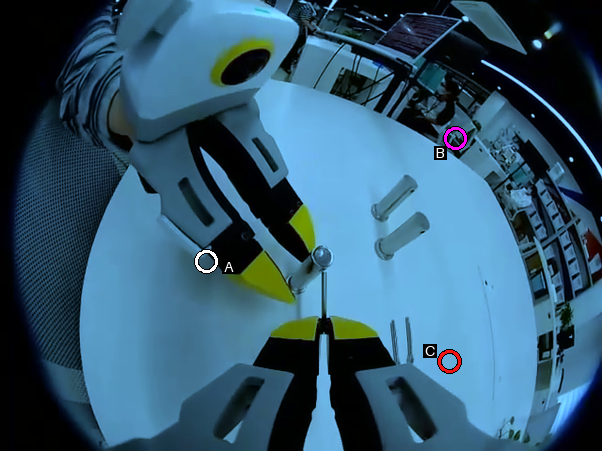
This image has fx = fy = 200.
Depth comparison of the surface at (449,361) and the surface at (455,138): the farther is the surface at (455,138).
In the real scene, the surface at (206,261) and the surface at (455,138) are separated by 366.8 centimetres, point to point.
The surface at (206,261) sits 14.5 centimetres from the camera.
